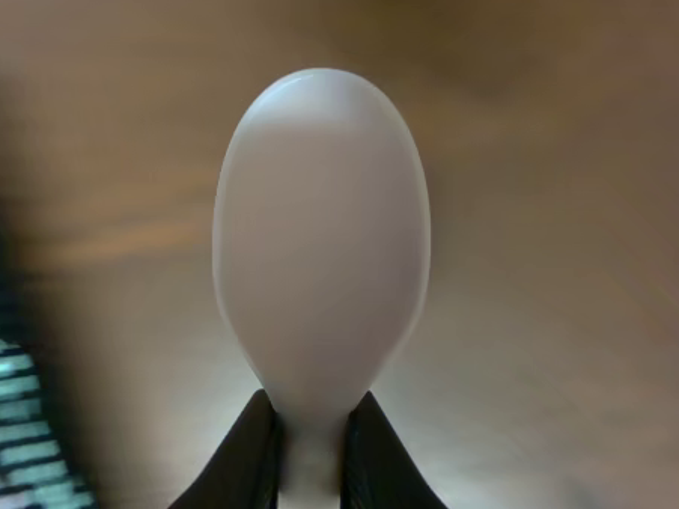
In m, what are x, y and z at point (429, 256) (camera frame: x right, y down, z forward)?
(0.047, 0.001, 0.261)

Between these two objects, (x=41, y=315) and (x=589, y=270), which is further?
(x=41, y=315)

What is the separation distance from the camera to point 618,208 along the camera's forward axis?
25.0 centimetres

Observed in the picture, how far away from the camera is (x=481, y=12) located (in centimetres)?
24.8

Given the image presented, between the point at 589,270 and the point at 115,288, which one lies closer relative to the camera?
the point at 589,270

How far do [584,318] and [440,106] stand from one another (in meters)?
0.131

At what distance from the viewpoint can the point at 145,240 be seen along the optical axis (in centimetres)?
27.5

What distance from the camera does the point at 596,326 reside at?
25.6 cm

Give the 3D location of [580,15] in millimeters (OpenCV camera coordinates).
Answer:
(118, -117, 244)

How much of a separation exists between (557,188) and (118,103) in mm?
243

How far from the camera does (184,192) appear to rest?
0.271 meters

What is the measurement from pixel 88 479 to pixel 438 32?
32.5cm

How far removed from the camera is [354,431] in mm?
78

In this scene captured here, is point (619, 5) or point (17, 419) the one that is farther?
point (17, 419)

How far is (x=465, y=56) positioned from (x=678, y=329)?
0.172 metres

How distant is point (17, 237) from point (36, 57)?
0.107 m

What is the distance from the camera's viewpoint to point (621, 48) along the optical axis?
9.60 inches

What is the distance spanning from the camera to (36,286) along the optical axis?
0.933ft

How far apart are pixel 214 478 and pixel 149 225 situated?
0.769 feet

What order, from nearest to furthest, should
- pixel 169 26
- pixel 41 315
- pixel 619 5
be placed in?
pixel 619 5
pixel 169 26
pixel 41 315

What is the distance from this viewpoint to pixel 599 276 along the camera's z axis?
0.254 metres

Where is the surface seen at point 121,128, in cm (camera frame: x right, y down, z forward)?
(-12.5, -7.2, 27.1)

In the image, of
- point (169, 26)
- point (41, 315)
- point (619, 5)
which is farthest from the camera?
point (41, 315)
